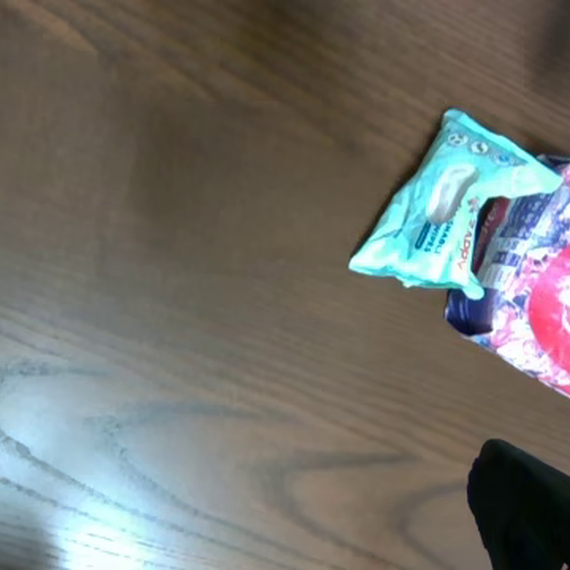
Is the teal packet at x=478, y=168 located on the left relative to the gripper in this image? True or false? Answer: false
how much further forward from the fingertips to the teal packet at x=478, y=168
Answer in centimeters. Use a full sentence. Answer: In the gripper's forward direction, the gap from the tips to the teal packet at x=478, y=168 measures 24.7 centimeters.
